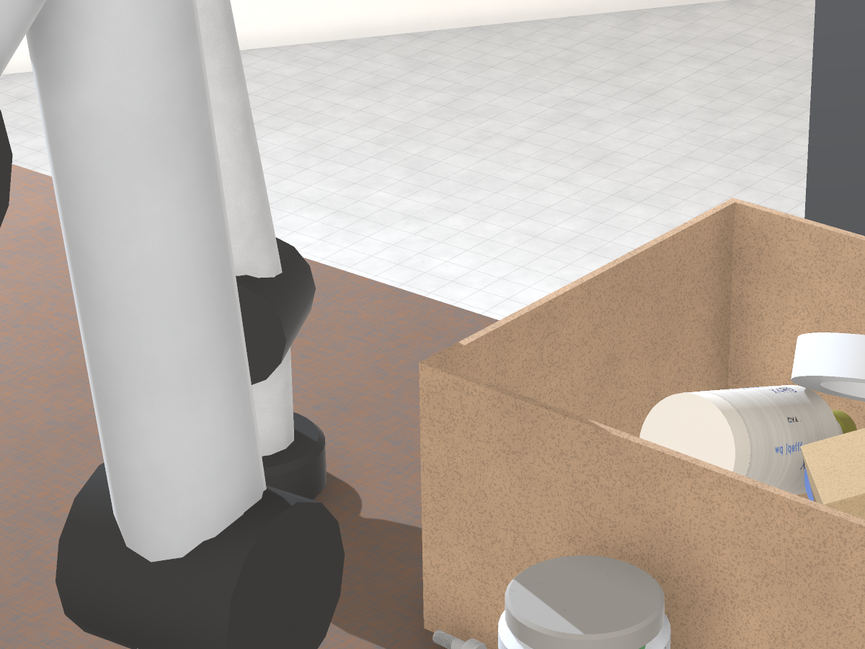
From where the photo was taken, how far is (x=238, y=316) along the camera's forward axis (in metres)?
1.261

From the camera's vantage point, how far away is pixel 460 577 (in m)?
1.482

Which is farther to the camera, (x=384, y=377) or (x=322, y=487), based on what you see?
(x=384, y=377)

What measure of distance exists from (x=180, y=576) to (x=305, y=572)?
2.76 inches

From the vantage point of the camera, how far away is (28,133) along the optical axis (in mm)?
4034

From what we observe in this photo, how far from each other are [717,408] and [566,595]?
0.475 feet

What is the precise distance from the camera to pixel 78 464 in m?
1.703

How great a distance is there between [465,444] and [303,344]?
17.08 inches

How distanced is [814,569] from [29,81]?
10.162ft

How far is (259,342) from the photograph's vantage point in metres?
1.584

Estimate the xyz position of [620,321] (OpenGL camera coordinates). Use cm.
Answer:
(11.3, 0.2, -157.9)

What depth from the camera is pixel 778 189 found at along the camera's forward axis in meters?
3.788

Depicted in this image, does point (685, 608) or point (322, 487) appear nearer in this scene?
point (685, 608)

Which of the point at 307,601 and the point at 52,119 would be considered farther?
the point at 307,601

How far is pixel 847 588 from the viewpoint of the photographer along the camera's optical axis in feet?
4.253

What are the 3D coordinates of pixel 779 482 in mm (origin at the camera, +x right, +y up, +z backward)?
(191, -87, -1453)

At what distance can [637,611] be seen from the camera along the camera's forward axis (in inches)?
52.20
